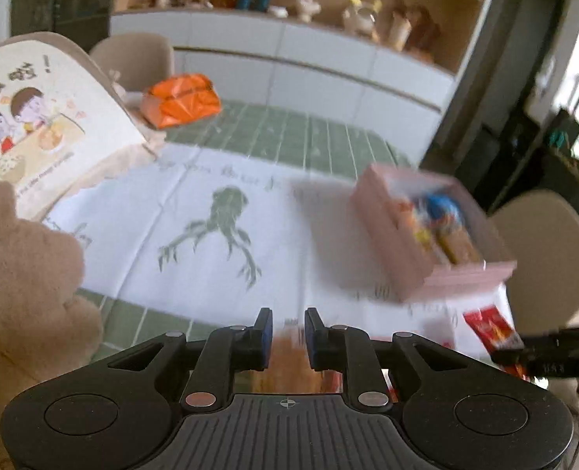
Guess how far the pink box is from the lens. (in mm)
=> approx. 323 mm
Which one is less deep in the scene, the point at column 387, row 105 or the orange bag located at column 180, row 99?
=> the orange bag located at column 180, row 99
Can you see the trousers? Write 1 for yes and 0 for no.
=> 0
